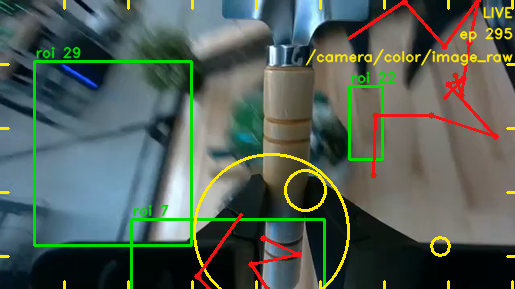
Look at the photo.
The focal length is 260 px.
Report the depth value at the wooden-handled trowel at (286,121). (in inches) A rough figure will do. approx. 3 in
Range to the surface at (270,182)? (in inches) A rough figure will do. approx. 4 in
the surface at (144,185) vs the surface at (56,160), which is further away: the surface at (56,160)
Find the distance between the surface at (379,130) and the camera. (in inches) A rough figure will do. approx. 18 in
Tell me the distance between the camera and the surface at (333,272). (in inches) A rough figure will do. approx. 3 in
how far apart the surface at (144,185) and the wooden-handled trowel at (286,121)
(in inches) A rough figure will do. approx. 88 in
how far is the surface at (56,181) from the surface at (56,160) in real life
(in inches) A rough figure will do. approx. 13 in
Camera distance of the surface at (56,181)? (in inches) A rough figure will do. approx. 111 in
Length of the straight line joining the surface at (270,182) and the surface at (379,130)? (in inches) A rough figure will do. approx. 17 in
